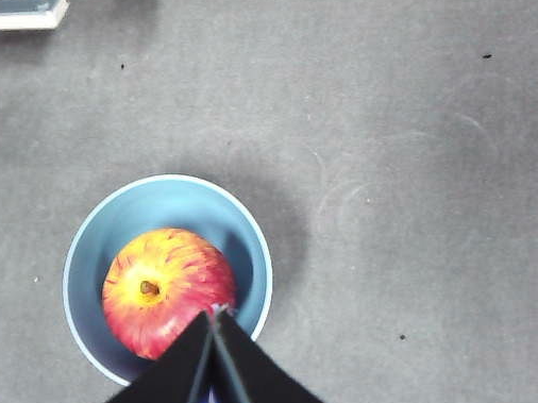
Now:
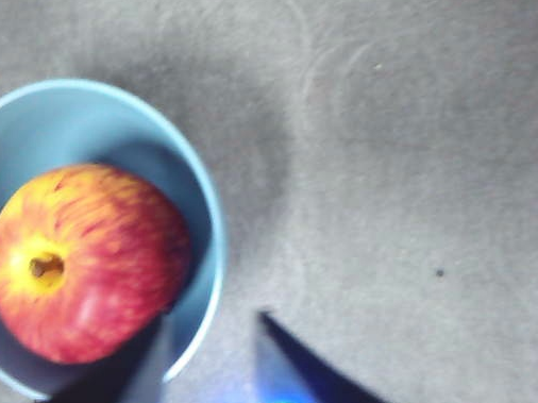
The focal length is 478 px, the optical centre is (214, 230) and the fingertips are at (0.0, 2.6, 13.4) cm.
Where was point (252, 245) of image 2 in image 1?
[274, 304]
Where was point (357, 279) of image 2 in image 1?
[346, 336]
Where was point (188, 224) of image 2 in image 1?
[234, 282]
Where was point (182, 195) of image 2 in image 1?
[234, 261]
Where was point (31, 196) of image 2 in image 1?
[151, 240]
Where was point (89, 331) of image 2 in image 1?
[177, 330]
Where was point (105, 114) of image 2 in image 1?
[193, 201]
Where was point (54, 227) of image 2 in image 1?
[165, 261]
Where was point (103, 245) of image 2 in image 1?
[196, 275]
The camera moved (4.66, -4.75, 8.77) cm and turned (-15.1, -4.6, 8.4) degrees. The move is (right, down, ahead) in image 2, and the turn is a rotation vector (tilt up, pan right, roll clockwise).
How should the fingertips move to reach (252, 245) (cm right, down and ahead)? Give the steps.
In image 1: (274, 304)
Lens distortion: small
Without the rotation = (274, 304) rotated by (15.1, 4.6, -8.4) degrees = (314, 165)
Disparity in y = 165 - 245 = -80 px
Pixels from centre = 165 - 230 = -65 px
Depth = (focal length · move down - pixels from centre · move ahead) / disparity = (478 · (-4.75) - (-65) · 8.77) / (-80) = (-2270.5 - (-570.05)) / (-80) = -1700.45 / (-80) = 21.3 cm
Right of the camera = (x - centre x) · depth / focal length = (252 - 214) · 21.3 / 478 = 1.7 cm
Down from the camera = (y - centre y) · depth / focal length = (245 - 230) · 21.3 / 478 = 0.7 cm
From the fingertips = (right, down, depth) - fingertips = (1.7, 0.7, 21.3) - (0.0, 2.6, 13.4) = (1.7, -1.9, 7.9) cm
Between the fingers? no
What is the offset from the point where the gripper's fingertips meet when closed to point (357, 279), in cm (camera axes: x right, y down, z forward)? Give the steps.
In image 1: (346, 336)
Lens distortion: small
Without the rotation = (346, 336) rotated by (15.1, 4.6, -8.4) degrees = (391, 186)
Disparity in y = 186 - 279 = -93 px
Pixels from centre = 186 - 230 = -44 px
Depth = (focal length · move down - pixels from centre · move ahead) / disparity = (478 · (-4.75) - (-44) · 8.77) / (-93) = (-2270.5 - (-385.88)) / (-93) = -1884.62 / (-93) = 20.3 cm
Right of the camera = (x - centre x) · depth / focal length = (357 - 214) · 20.3 / 478 = 6.1 cm
Down from the camera = (y - centre y) · depth / focal length = (279 - 230) · 20.3 / 478 = 2.1 cm
From the fingertips = (right, down, depth) - fingertips = (6.1, 2.1, 20.3) - (0.0, 2.6, 13.4) = (6.1, -0.5, 6.9) cm
Between the fingers? no
